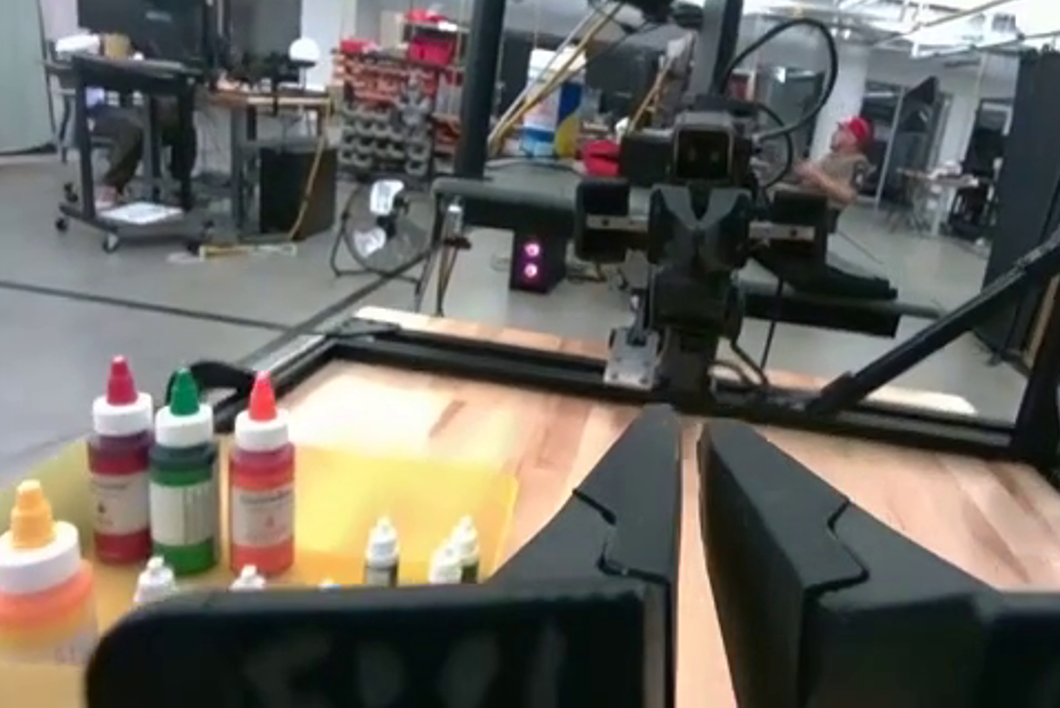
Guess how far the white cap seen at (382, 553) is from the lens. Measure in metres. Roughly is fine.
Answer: 0.41 metres
